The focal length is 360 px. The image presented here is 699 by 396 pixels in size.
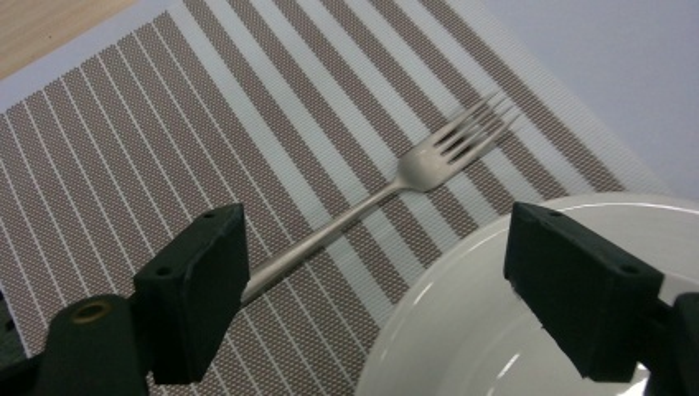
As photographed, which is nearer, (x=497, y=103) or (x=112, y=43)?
(x=497, y=103)

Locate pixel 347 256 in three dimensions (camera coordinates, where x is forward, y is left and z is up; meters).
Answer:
(0.179, 0.001, -0.029)

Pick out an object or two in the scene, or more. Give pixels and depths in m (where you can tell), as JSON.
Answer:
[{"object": "plate", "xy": [528, 314]}, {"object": "silver fork", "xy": [396, 187], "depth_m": 0.182}]

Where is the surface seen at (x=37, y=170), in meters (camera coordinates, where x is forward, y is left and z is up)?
(0.203, 0.178, 0.016)

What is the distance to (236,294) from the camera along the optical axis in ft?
0.293

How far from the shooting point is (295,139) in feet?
0.641

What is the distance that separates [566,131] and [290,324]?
17.2 centimetres

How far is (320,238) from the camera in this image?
180 mm

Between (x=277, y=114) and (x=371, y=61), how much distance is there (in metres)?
0.061

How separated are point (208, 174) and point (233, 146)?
0.020 m

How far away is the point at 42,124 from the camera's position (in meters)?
0.210

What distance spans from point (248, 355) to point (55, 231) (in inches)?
5.01

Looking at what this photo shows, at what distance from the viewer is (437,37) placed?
20.5cm

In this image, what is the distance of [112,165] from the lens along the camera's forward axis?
0.656 feet

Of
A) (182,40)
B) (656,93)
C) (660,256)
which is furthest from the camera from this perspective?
(182,40)

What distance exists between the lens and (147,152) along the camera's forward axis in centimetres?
20.0

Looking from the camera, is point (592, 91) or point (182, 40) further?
point (182, 40)

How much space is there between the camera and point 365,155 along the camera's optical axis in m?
0.191
